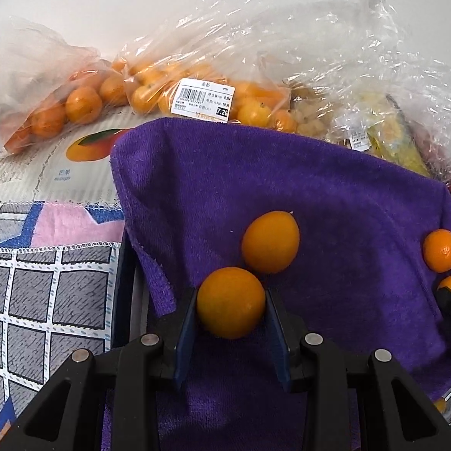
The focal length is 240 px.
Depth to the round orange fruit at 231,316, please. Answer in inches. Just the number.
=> 4
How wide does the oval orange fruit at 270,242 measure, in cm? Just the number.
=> 3
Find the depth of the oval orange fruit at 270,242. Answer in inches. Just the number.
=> 5
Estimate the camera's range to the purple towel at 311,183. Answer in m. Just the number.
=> 0.18
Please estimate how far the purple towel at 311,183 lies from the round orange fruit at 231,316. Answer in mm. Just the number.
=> 131
